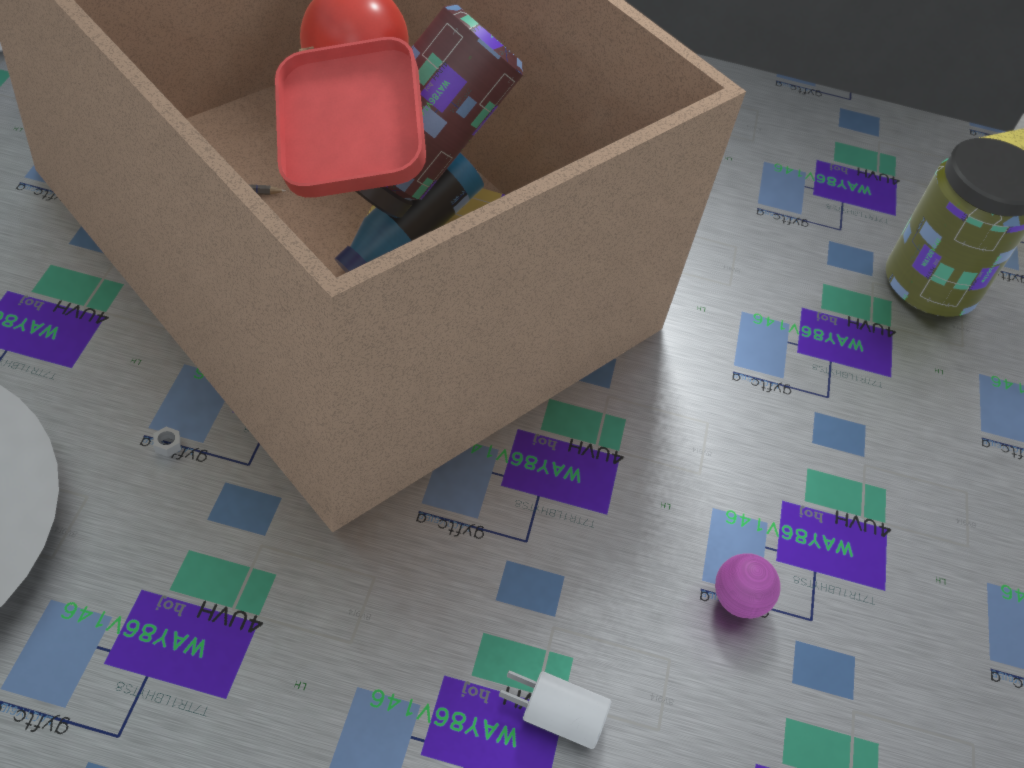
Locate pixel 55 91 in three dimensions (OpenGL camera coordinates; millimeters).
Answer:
(-297, 191, -724)

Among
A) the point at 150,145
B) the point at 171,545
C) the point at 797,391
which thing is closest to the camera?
the point at 150,145

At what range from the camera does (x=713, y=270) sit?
0.888m

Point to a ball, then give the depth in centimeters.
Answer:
(747, 585), 67.2 centimeters

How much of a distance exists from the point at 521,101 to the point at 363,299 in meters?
0.341

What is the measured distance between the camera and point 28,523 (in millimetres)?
661

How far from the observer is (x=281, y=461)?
0.715m

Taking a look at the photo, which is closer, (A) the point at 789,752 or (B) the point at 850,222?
(A) the point at 789,752

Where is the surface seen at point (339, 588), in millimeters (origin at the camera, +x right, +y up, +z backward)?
(-105, -125, -677)

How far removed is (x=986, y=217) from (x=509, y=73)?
0.365 meters

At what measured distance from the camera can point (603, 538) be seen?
0.723m

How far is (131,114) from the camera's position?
0.630 metres

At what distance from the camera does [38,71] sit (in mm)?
733

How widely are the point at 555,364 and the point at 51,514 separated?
1.084ft

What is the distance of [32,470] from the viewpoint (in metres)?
0.683

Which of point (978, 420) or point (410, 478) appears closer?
point (410, 478)

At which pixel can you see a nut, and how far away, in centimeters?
(167, 435), 72.5 centimeters

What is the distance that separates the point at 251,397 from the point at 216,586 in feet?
0.389

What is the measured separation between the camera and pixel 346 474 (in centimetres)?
66.0
